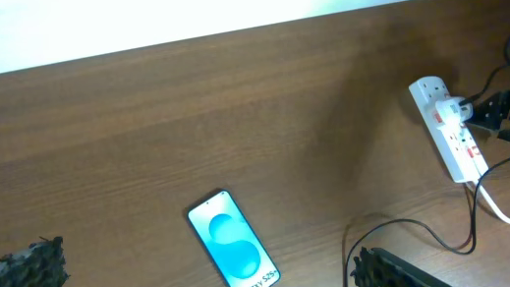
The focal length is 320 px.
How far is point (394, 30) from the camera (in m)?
0.674
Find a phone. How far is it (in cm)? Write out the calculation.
Pixel: (239, 255)
Edge pixels: (213, 260), (254, 234)
Span in the image = sqrt((254 - 213)**2 + (260 - 234)**2) = 49 px
True span ~ 7.4 cm
Distance = focal length * true span / span in the image = 320 * 7.4 / 49 = 48.3 cm
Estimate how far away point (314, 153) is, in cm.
55.6
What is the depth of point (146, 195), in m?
0.490
